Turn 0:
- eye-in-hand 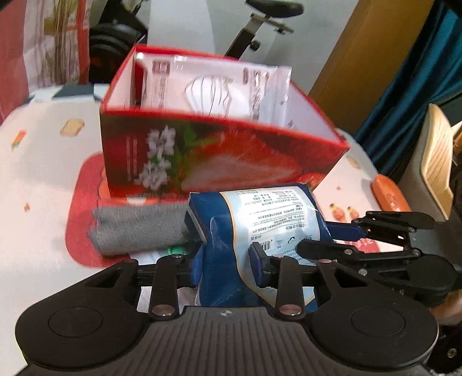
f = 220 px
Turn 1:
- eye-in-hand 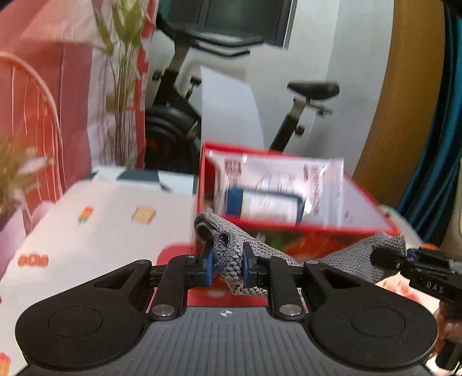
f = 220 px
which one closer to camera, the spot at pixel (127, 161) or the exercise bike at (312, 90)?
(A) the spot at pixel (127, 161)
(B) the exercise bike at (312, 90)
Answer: A
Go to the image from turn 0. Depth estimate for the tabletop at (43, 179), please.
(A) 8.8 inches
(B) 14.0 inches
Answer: A
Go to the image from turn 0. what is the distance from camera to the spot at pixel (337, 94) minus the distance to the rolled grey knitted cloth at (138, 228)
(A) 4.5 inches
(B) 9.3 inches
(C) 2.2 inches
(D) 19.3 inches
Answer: D
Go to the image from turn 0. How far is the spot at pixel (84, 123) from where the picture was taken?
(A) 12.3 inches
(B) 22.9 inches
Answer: A
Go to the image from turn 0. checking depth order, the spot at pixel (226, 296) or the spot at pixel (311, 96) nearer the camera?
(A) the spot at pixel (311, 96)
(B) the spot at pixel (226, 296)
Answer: B
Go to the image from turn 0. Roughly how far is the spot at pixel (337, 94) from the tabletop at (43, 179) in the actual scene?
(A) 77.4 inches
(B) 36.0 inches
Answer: B
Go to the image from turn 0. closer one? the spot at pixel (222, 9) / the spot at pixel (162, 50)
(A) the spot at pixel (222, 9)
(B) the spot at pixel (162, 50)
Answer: B
